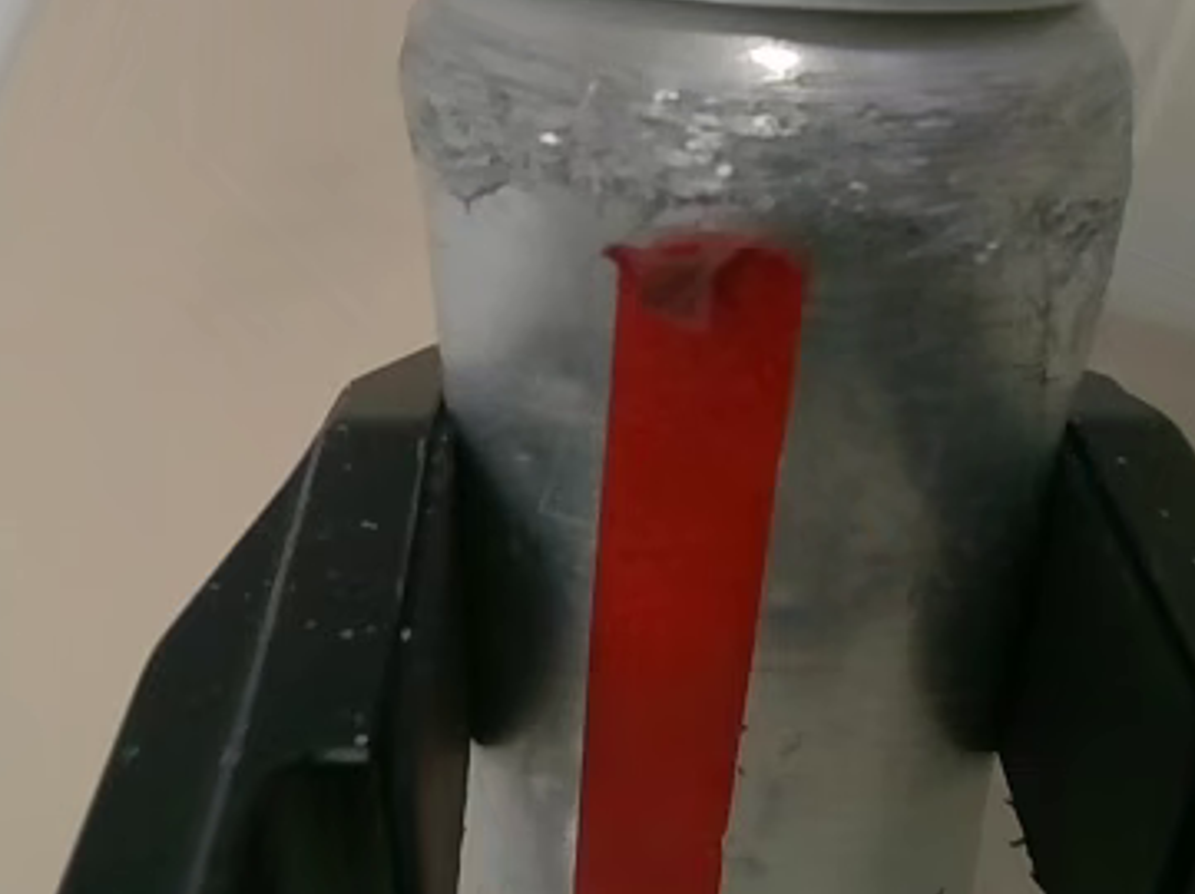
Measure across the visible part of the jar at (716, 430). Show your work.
Physical size ≈ 3.5 cm
Opposite edges: (450, 417), (1055, 447)
Size in the image = √((1055 − 450)² + (447 − 417)²) = 606 px
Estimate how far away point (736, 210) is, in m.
0.06
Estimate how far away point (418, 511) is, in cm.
7.2
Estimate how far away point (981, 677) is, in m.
0.08
